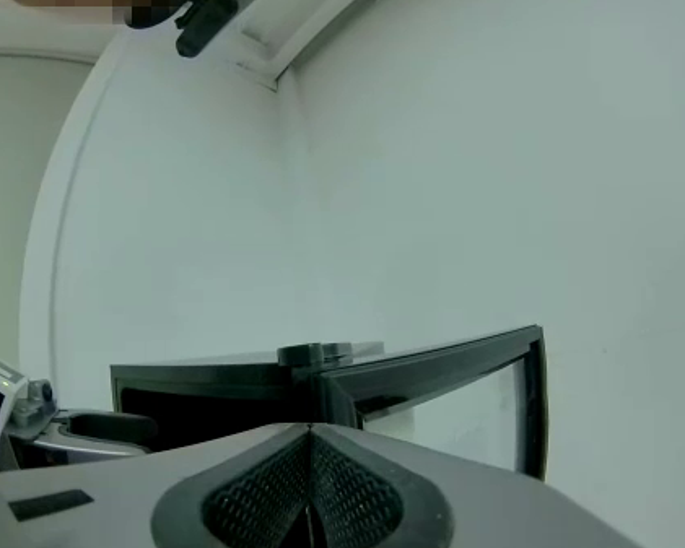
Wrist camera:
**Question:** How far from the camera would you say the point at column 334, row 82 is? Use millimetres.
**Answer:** 1231

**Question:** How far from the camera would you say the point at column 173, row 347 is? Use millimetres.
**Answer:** 640

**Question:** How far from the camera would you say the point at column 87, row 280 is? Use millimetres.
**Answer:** 491

